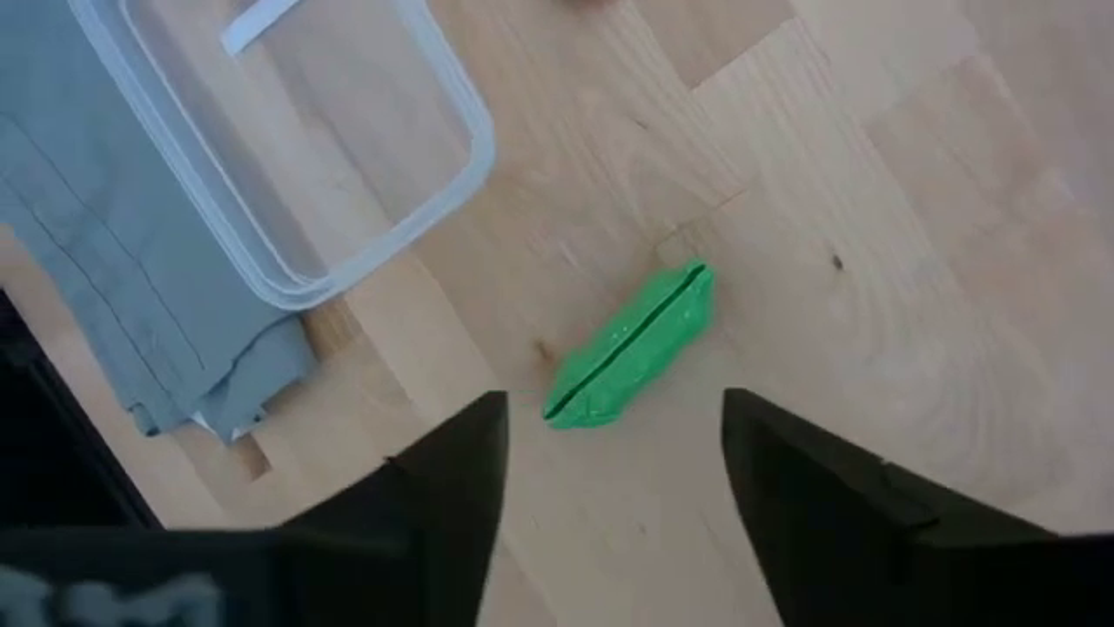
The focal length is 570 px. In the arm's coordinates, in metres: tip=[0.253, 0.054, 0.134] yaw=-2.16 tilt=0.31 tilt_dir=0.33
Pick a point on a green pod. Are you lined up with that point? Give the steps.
Green pod: at (613, 366)
Where the gripper would land: (660, 315)
Offset right in the image ≈ -0.019 m
Offset up in the image ≈ -0.022 m
Image right, in the arm's axes = (cos(yaw), sin(yaw)) = (cos(-2.16), sin(-2.16)) = (-0.556, -0.831)
Image up, in the arm's axes = (-sin(yaw), cos(yaw)) = (0.831, -0.556)
Move = offset right × image right + offset up × image up = -0.019 × (-0.556, -0.831) + (-0.022) × (0.831, -0.556) = (-0.008, 0.028) m
Goal = tip + move = (0.253, 0.054) + (-0.008, 0.028) = (0.245, 0.082) m
Distance to move = √((-0.008)² + 0.028²) = 0.029 m
Lined up (within 0.02 m)? 0.029 ≥ 0.02, so no
